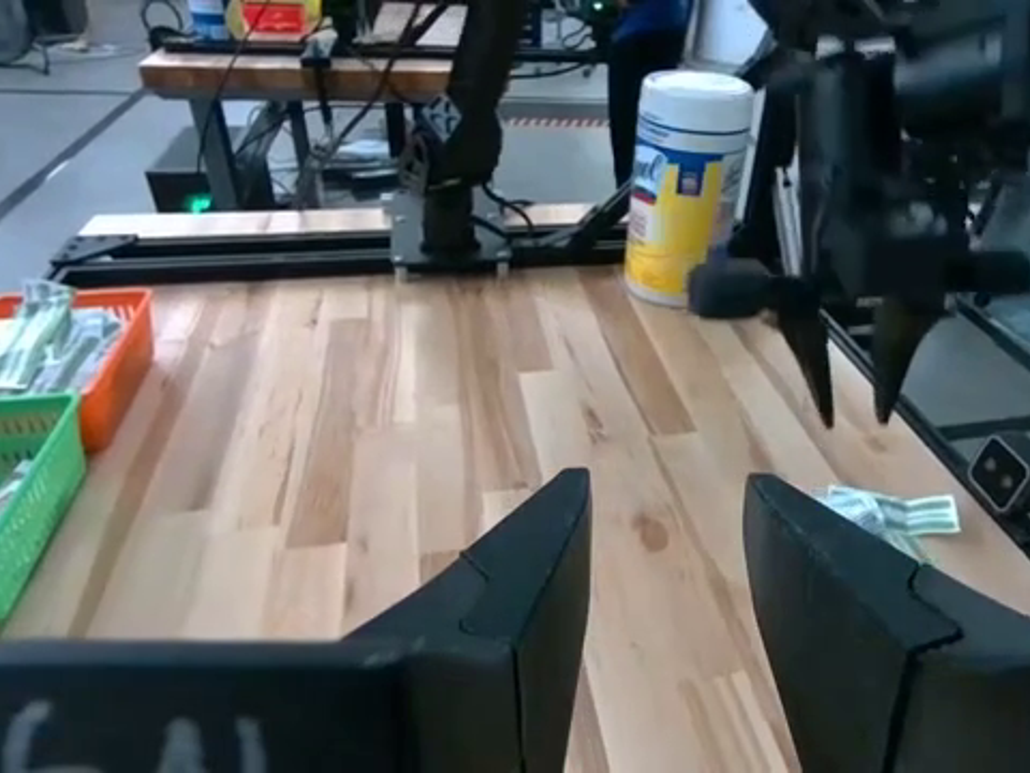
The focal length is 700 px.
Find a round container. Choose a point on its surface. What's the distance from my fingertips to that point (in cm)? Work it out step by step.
Where the fingertips would meet: at (682, 514), depth ~ 11.0 cm
Round container: at (696, 104), depth ~ 60.5 cm
Ahead = object depth - fingertip depth = 60.5 - 11.0 = 49.5 cm
Right of the fingertips ~ 5.8 cm
Down from the fingertips ~ -27.1 cm
Straight-line distance = sqrt(ahead**2 + right**2 + down**2) = sqrt(49.5**2 + 5.8**2 + (-27.1)**2) = 56.7 cm
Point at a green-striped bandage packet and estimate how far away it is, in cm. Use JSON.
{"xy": [898, 518], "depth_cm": 49.5}
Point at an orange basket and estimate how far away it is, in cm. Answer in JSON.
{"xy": [106, 398], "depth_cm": 48.7}
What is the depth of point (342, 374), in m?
0.591
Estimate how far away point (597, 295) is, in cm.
73.4
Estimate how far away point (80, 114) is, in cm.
358.9
